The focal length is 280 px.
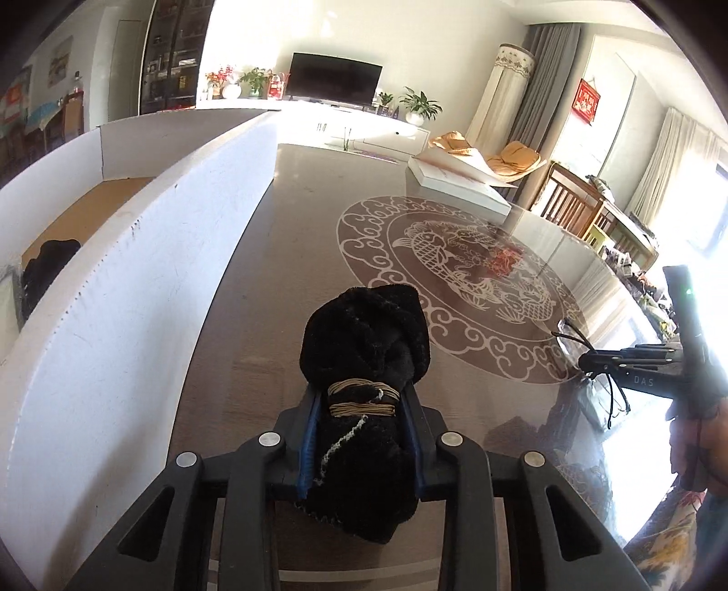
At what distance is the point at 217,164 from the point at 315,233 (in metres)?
0.15

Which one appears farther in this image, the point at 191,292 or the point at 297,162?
the point at 297,162

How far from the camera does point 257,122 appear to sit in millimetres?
206

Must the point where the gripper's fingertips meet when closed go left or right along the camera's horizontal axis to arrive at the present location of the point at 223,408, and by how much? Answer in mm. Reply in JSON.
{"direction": "left", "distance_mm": 75}

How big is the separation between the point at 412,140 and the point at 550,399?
2.90 meters

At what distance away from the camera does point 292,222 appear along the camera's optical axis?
282 millimetres

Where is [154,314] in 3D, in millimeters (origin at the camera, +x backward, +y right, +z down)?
(-99, -88, 0)

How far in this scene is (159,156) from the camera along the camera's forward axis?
0.28 metres

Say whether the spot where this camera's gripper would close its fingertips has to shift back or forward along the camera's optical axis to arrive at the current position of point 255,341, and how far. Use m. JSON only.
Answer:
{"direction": "forward", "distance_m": 0.044}

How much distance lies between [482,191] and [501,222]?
89 mm

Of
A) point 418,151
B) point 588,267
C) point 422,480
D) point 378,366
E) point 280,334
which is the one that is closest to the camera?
point 422,480

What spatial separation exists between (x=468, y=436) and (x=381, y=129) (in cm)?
286.9

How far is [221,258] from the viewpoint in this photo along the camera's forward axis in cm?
19.1

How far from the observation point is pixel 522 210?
2.000 feet

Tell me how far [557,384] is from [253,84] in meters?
3.16

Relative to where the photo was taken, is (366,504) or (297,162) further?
(297,162)

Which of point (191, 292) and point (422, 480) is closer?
point (422, 480)

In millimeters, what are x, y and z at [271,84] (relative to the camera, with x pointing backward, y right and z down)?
(-1930, -829, -2228)

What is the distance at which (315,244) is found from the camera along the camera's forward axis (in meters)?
0.26

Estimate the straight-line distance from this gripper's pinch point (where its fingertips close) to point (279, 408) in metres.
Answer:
0.05

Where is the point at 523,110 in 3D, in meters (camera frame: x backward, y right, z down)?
(-1.820, 1.631, -2.001)

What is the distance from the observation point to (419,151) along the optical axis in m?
2.48

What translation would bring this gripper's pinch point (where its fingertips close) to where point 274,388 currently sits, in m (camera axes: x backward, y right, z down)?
(-0.026, -0.048, 0.009)

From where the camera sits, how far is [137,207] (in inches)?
3.03

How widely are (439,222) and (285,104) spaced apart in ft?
8.54

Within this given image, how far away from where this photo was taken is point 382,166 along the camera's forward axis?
513 mm

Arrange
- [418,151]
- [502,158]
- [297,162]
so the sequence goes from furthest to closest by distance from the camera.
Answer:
[418,151] → [502,158] → [297,162]
